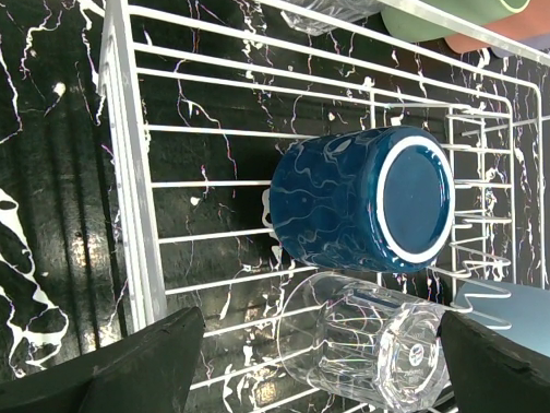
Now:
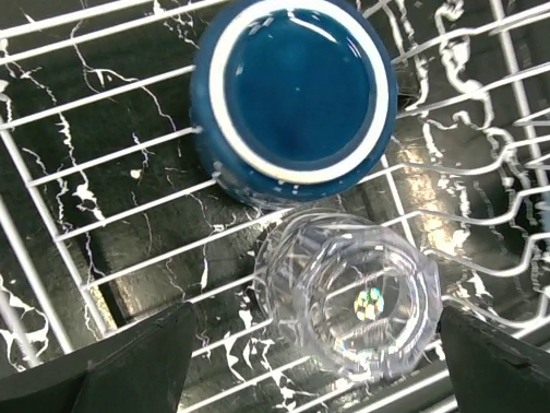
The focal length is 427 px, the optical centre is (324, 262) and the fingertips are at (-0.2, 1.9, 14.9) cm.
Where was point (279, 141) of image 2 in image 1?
[398, 227]
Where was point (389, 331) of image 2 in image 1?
[422, 376]
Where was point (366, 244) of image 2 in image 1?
[424, 312]
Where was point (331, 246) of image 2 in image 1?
[411, 308]
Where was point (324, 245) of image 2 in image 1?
[405, 306]
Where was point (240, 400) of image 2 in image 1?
out of view
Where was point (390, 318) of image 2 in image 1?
[424, 367]
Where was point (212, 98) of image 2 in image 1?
[377, 187]
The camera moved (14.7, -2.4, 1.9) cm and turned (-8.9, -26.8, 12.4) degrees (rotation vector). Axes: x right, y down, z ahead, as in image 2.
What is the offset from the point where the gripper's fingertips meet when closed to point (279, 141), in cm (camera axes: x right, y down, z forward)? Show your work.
Same point in image 1: (398, 227)
Lens distortion: small
With the camera's turn undone = (398, 227) rotated by (8.9, 26.8, -12.4) degrees = (625, 97)
Shift in x = 625 - 279 = 346 px
Pixels from centre = 625 - 324 = 301 px
Depth = (focal length · move right - pixels from centre · move ahead) / shift = (427 · 14.7 - 301 · 1.9) / 346 = (6276.9 - 571.9) / 346 = 5705 / 346 = 16.5 cm
Right of the camera = (x - centre x) · depth / focal length = (279 - 324) · 16.5 / 427 = -1.7 cm
Down from the camera = (y - centre y) · depth / focal length = (141 - 262) · 16.5 / 427 = -4.7 cm
Offset = (right, down, depth) - fingertips = (-1.7, -4.7, 16.5) - (-0.2, 1.9, 14.9) = (-1.5, -6.6, 1.6) cm
Would the fingertips close on that exact spot? no
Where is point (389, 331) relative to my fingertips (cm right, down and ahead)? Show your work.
Same point in image 1: (422, 376)
Lens distortion: small
With the camera's turn undone = (422, 376) rotated by (8.9, 26.8, -12.4) degrees = (693, 273)
Shift in x = 693 - 389 = 304 px
Pixels from centre = 693 - 324 = 369 px
Depth = (focal length · move right - pixels from centre · move ahead) / shift = (427 · 14.7 - 369 · 1.9) / 304 = (6276.9 - 701.1) / 304 = 5575.8 / 304 = 18.3 cm
Right of the camera = (x - centre x) · depth / focal length = (389 - 324) · 18.3 / 427 = 2.8 cm
Down from the camera = (y - centre y) · depth / focal length = (331 - 262) · 18.3 / 427 = 3.0 cm
Offset = (right, down, depth) - fingertips = (2.8, 3.0, 18.3) - (-0.2, 1.9, 14.9) = (3.0, 1.1, 3.4) cm
Would the fingertips close on that exact spot? no
